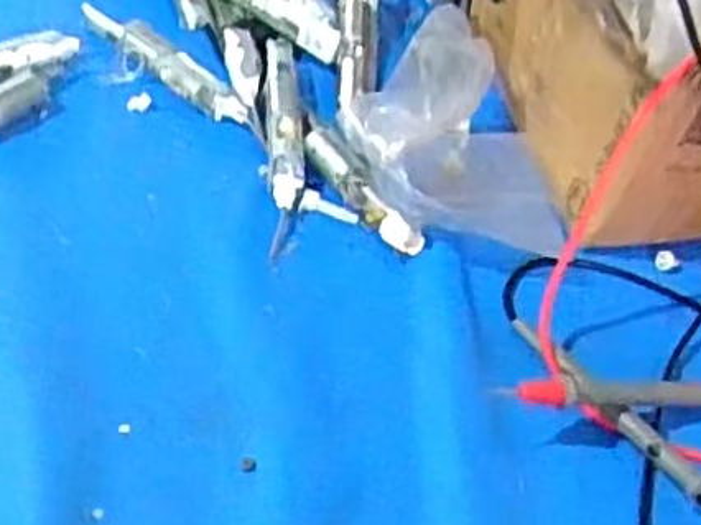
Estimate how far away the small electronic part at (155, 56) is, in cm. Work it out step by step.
Opposite edges: (85, 2), (245, 125)
Physical span ≈ 11.3 cm
Apparent span = sqrt((245 - 85)^2 + (125 - 2)^2) = 202 px
Focal length ≈ 1040 px
Distance from the camera = focal length * physical span / apparent span = 1040 * 11.3 / 202 = 58.2 cm
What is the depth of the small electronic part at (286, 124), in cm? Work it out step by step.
Opposite edges: (280, 38), (287, 210)
Physical span ≈ 9.2 cm
Apparent span = sqrt((287 - 280)^2 + (210 - 38)^2) = 172 px
Distance from the camera = focal length * physical span / apparent span = 1040 * 9.2 / 172 = 55.6 cm
